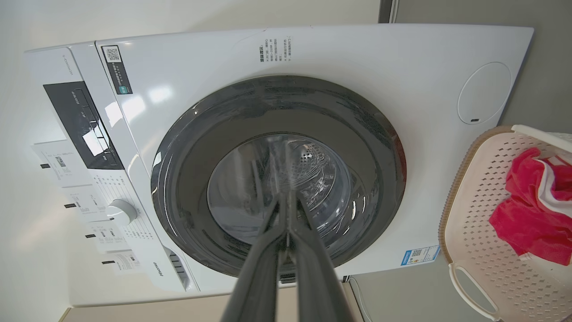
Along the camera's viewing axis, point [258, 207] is 0.55m out.
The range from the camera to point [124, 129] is 0.40m.
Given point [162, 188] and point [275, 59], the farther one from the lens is point [162, 188].
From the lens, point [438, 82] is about 0.41m away.
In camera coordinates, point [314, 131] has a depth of 0.40m.
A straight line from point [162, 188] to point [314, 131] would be 0.31m long.
